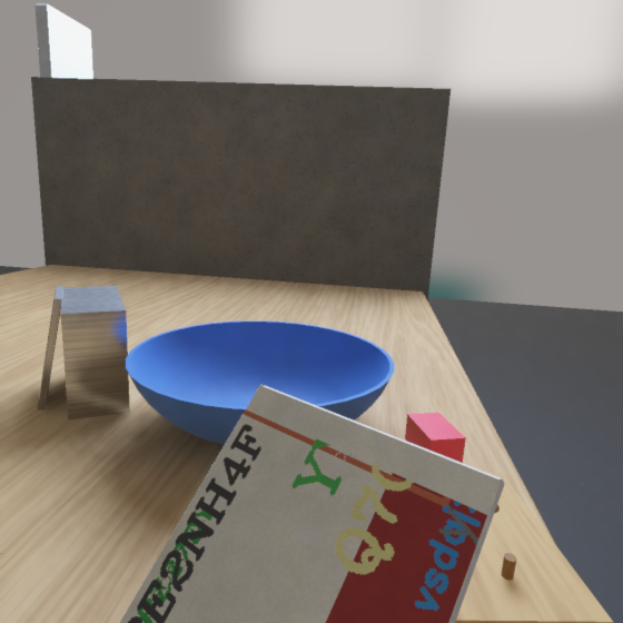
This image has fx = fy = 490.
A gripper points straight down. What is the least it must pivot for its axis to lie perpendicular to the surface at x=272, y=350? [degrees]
51°.
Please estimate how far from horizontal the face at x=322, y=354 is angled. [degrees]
54°.
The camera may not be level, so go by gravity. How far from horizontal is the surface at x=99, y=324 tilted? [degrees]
90°.
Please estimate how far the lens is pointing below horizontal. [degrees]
13°.
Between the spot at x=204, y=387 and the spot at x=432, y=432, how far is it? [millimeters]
182 millimetres.
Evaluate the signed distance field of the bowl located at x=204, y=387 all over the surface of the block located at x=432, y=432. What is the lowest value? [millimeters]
25 millimetres.
